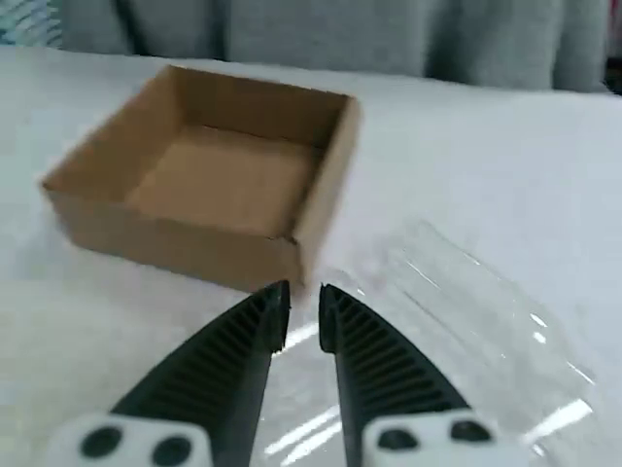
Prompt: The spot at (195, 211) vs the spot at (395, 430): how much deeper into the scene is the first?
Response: 25.2 cm

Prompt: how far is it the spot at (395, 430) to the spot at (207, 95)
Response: 34.2 cm

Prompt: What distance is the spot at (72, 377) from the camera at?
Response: 22.2 cm

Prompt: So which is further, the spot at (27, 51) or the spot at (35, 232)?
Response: the spot at (27, 51)

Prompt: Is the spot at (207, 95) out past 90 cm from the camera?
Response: no

